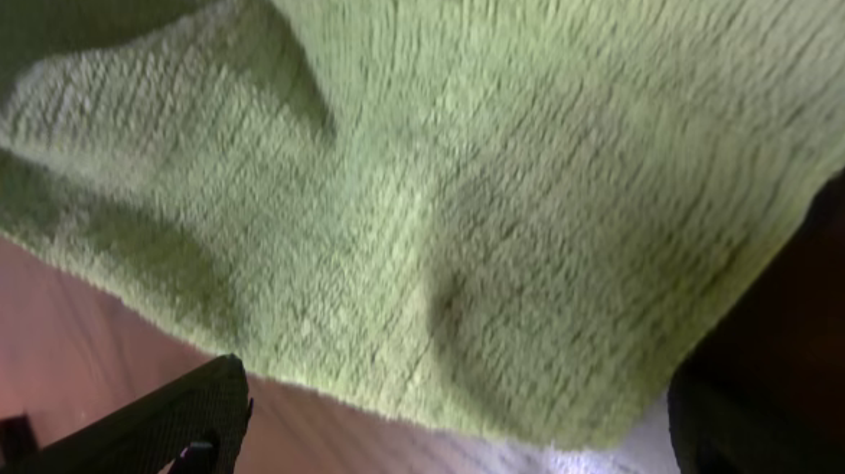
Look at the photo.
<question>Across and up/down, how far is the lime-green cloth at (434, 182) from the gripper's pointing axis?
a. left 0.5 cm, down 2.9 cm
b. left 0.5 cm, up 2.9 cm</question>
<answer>b</answer>
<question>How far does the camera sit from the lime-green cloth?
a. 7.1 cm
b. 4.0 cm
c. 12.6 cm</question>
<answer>c</answer>
